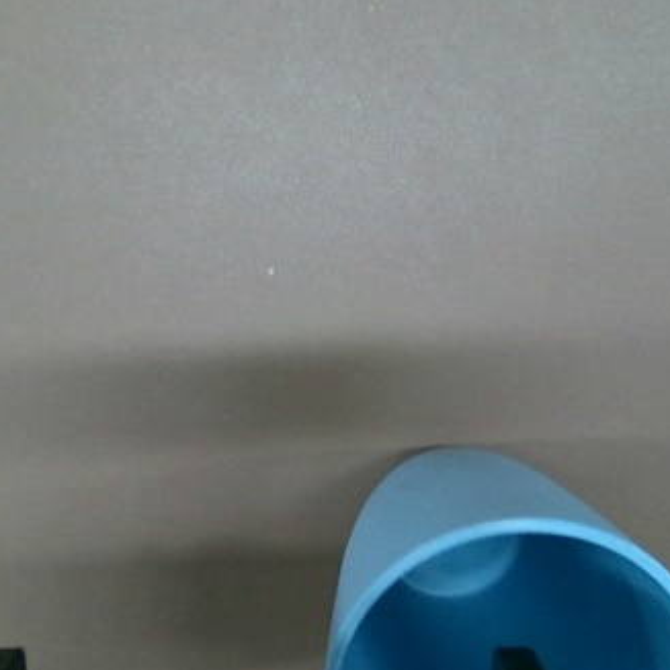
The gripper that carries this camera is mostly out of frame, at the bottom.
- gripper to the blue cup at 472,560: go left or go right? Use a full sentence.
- Relative to my fingers, the blue cup at 472,560 is on my right.
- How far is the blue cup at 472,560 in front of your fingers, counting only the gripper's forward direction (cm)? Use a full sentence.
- Looking down the gripper's axis, the fingertips are behind the blue cup at 472,560 by 9.8 cm.
